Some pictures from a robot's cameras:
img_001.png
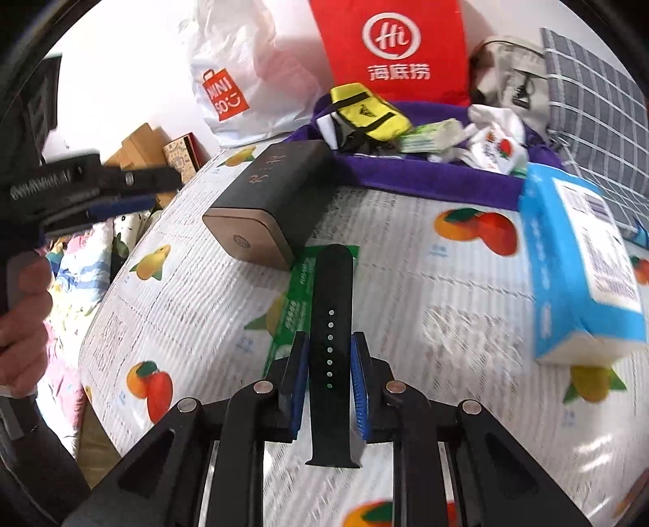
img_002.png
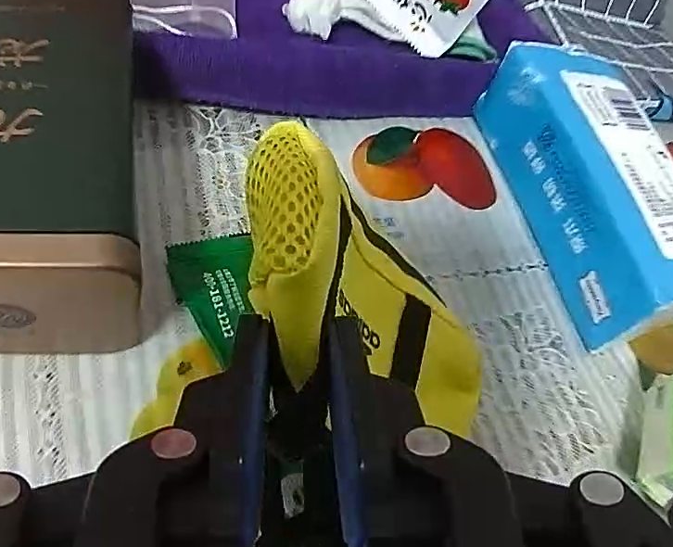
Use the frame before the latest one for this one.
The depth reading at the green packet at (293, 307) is 0.193 m.
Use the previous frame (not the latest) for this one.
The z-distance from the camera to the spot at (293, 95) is 0.335 m.
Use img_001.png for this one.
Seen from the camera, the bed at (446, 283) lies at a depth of 0.174 m.
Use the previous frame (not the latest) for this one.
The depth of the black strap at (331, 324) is 0.116 m.
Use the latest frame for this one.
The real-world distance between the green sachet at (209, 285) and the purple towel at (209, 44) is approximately 0.104 m.
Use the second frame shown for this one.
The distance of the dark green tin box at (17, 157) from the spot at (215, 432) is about 0.106 m.
